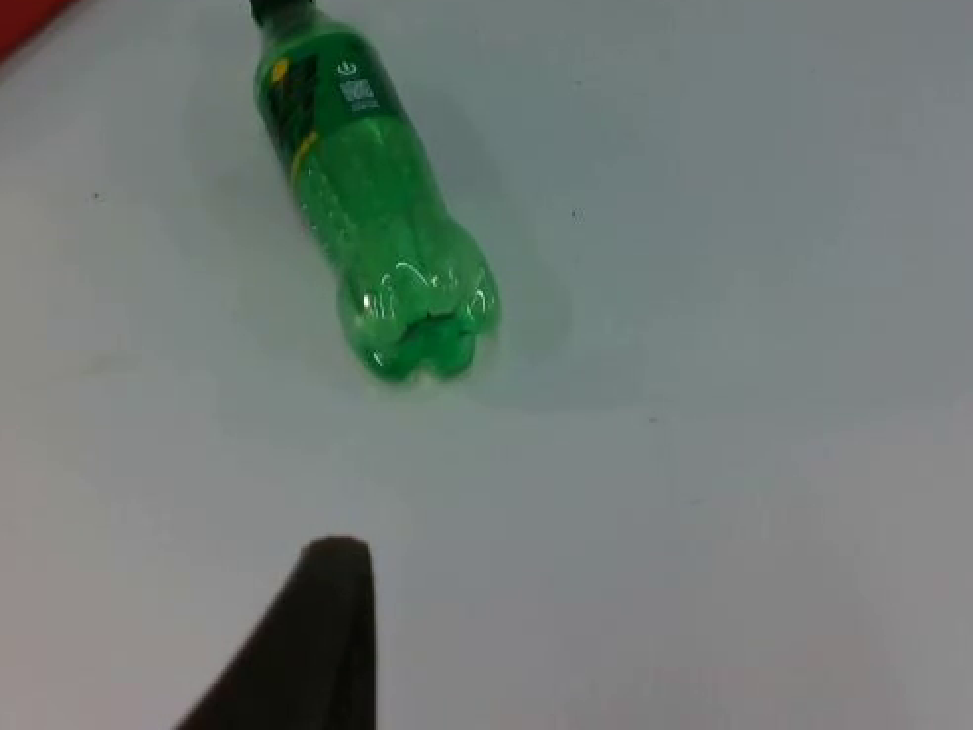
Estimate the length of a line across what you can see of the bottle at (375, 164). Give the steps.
Actual span ≈ 5.5 cm
Edge pixels: (299, 203), (420, 142)
Span in the image = √((420 − 299)² + (203 − 142)²) = 136 px
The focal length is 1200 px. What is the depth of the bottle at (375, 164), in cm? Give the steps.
Distance = focal length × actual span / span in the image = 1200 × 5.5 / 136 = 48.5 cm
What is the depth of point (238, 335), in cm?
49.2
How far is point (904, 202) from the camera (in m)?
0.516
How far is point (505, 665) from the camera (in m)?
0.396
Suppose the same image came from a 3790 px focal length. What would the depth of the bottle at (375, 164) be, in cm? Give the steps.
Distance = focal length × actual span / span in the image = 3790 × 5.5 / 136 = 153.3 cm
